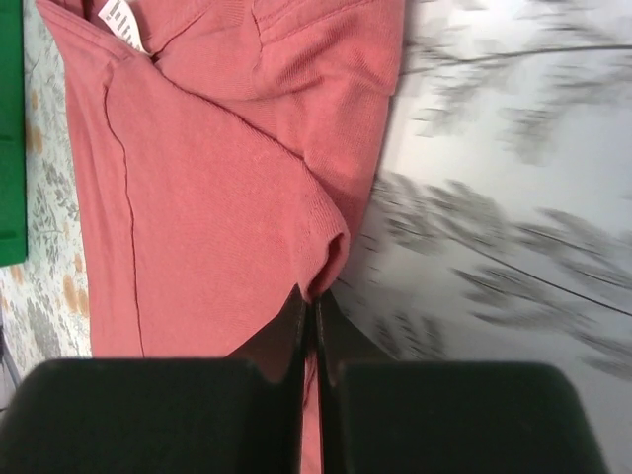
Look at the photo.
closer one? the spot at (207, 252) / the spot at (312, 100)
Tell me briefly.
The spot at (312, 100), it seems.

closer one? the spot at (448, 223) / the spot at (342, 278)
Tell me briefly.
The spot at (448, 223), it seems.

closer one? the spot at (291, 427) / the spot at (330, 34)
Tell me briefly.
The spot at (291, 427), it seems.

